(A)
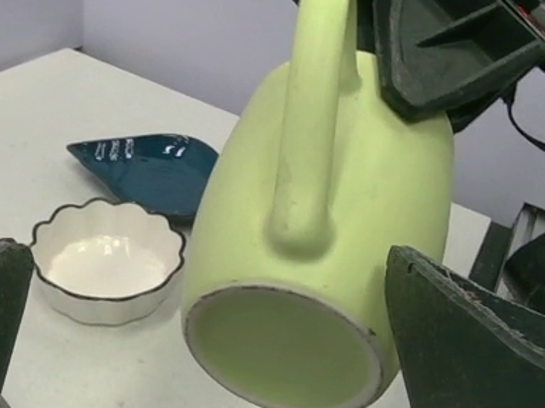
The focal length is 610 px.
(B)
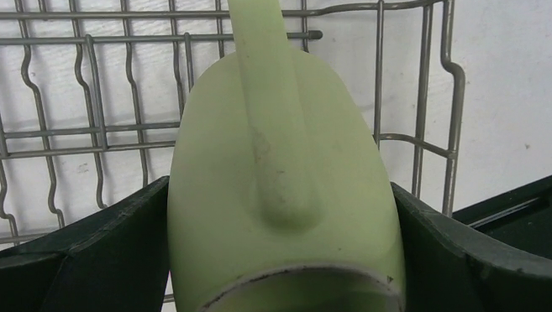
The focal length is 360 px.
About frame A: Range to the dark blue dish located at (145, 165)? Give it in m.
The dark blue dish located at (145, 165) sits about 0.706 m away.
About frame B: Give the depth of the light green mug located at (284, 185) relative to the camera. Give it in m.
Approximately 0.081 m.
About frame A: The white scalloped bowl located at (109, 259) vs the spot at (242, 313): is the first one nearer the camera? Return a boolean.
False
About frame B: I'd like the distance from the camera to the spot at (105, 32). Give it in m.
It's 0.232 m away.
